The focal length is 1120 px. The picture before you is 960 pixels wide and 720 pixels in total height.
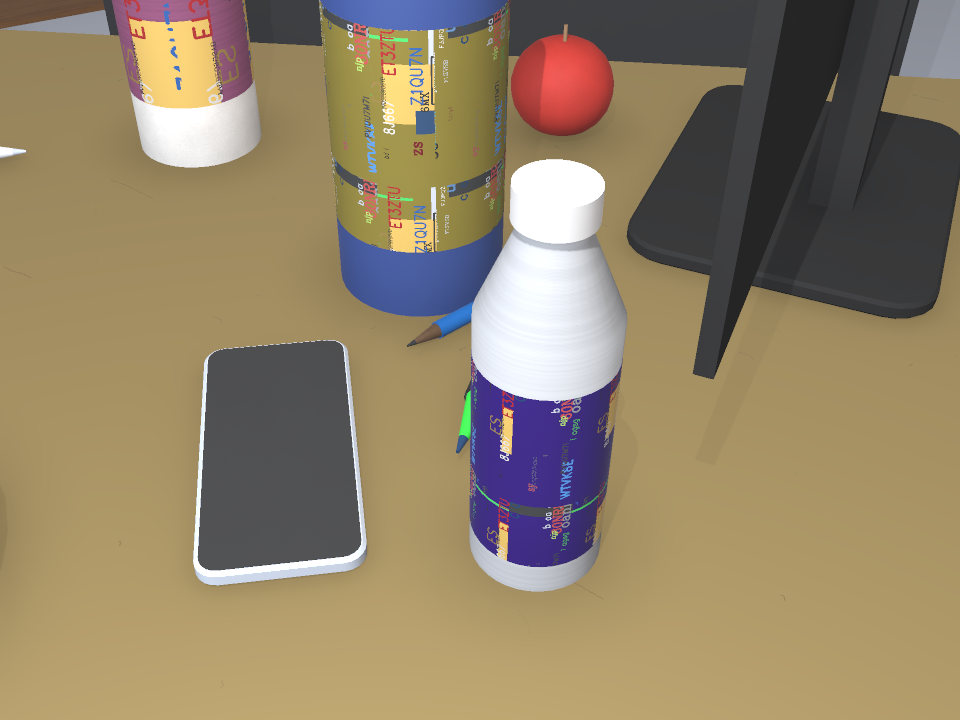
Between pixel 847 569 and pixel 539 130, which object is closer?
pixel 847 569

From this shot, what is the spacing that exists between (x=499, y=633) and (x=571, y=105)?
37.5 centimetres

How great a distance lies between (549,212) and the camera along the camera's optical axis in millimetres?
345

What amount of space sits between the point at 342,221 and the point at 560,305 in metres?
0.23

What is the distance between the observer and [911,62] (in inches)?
90.32

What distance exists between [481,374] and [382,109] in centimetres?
17.3

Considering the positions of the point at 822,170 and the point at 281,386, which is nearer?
the point at 281,386

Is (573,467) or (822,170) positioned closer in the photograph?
(573,467)

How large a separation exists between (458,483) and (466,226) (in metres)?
0.14

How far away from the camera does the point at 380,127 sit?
0.51m

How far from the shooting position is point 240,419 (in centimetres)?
50.6

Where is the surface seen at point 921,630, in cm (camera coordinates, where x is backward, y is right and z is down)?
(-43.2, 17.0, 10.4)

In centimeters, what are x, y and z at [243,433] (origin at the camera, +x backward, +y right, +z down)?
(-49.9, -10.6, 3.3)

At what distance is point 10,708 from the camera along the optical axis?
0.40m

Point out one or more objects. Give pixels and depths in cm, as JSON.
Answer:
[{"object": "bottle", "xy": [545, 384], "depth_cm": 37.4}]

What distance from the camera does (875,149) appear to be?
0.70m

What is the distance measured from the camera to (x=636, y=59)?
1.16 meters

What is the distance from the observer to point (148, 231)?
2.093 ft
